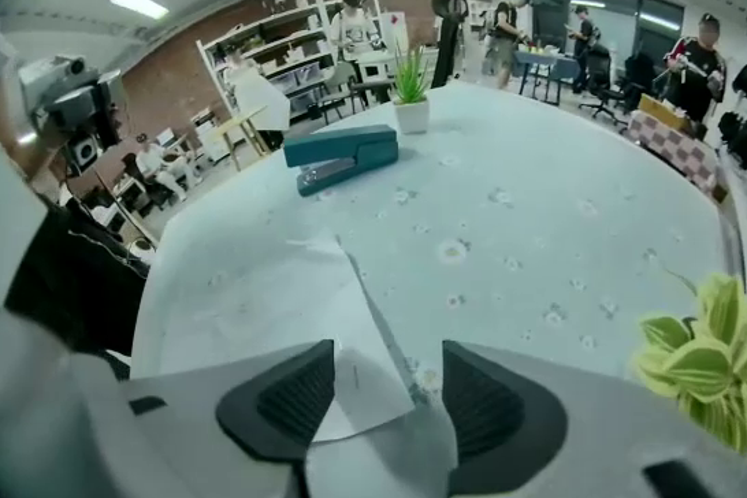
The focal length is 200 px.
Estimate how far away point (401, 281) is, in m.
0.143
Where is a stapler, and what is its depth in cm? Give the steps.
Position in the image: (335, 156)
Endpoints: (338, 132), (346, 178)
Size in pixels = √((346 - 338)² + (178 - 132)²) = 47 px
Real size ≈ 5.2 cm
Distance from the camera = focal length · real size / size in pixels = 200 · 5.2 / 47 = 22.1 cm
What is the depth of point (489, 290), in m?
0.125
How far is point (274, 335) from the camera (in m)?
0.131
